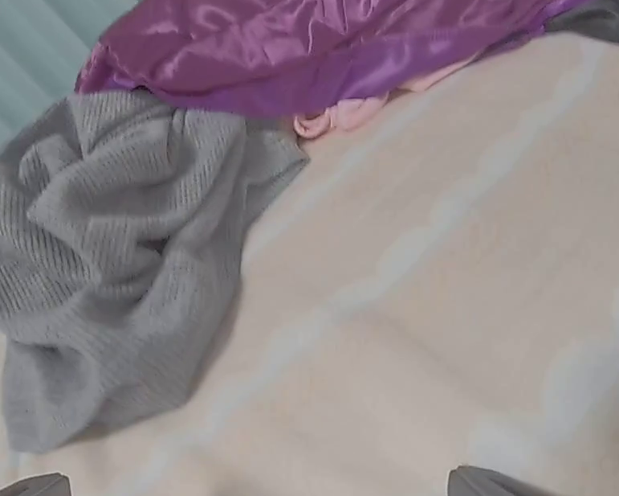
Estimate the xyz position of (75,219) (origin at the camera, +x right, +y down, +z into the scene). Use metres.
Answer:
(-0.095, -0.013, 0.154)

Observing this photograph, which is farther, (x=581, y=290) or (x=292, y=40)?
(x=292, y=40)

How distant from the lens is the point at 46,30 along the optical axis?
3.429 feet

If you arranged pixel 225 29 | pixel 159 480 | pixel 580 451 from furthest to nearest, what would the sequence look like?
pixel 225 29
pixel 159 480
pixel 580 451

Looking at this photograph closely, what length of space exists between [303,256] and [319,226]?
0.060 ft

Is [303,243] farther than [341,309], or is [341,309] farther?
[303,243]

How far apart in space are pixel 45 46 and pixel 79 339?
4.411 ft

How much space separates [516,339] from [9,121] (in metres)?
1.49

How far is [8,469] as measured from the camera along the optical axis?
0.18 metres

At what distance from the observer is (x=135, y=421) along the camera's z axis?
0.16 m

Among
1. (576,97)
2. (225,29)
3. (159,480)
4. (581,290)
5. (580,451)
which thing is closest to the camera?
(580,451)

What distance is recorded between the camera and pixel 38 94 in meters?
1.11

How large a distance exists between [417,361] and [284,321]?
5.9 centimetres

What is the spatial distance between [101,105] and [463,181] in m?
0.18

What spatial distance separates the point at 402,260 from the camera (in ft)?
0.50

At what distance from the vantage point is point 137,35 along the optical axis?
8.95 inches

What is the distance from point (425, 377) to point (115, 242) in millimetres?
127

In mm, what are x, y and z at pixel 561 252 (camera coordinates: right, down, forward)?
(76, 1, 117)

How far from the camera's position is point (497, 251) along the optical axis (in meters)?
0.13

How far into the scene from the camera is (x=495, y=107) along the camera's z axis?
0.611 ft

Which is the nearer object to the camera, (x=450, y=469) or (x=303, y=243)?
(x=450, y=469)

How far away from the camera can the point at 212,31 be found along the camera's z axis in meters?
0.24

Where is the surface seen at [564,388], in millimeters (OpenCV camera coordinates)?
(63, 33, 91)
